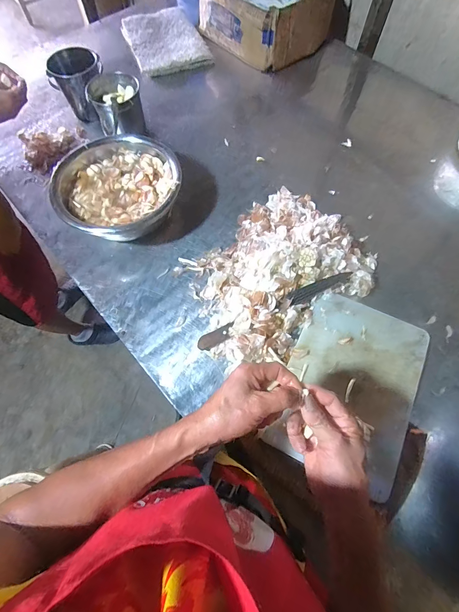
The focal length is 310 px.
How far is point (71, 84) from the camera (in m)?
0.855
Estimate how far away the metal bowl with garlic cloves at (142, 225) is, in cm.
75.1
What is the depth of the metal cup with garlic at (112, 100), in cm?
85.1
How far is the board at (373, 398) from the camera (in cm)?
60.0
